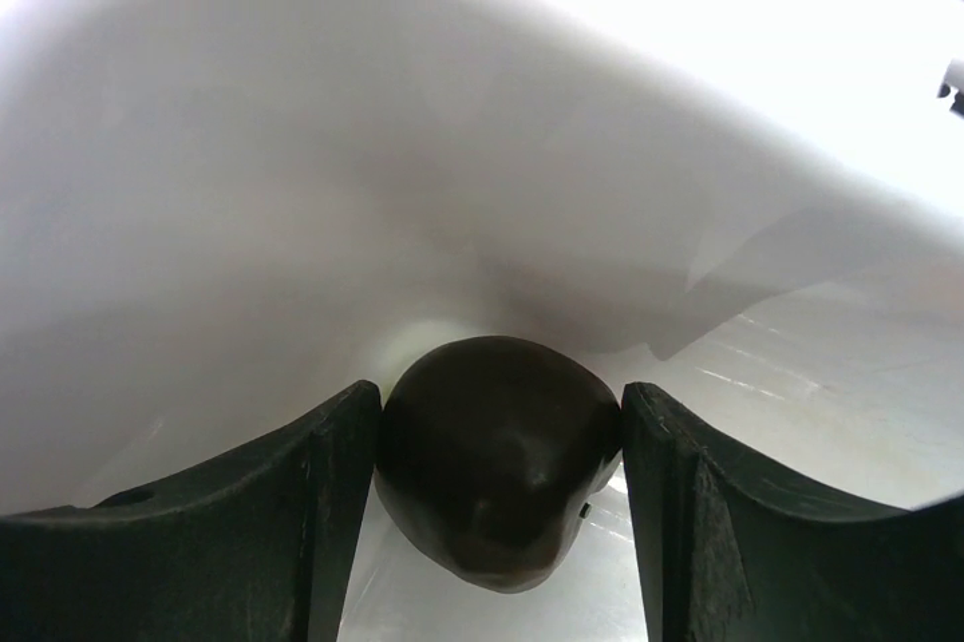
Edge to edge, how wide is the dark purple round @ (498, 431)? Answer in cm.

5.4

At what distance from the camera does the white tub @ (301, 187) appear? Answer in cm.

18.5

